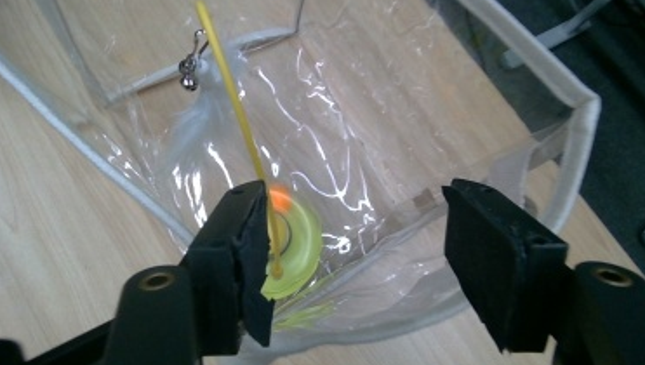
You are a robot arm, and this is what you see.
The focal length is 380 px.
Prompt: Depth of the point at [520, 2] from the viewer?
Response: 1440 mm.

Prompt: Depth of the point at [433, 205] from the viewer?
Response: 368 mm.

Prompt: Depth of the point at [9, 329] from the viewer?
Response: 264 mm.

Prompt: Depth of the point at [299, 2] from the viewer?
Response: 406 mm.

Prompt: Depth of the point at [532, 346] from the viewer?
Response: 73 mm.

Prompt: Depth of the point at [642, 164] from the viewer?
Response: 1320 mm.

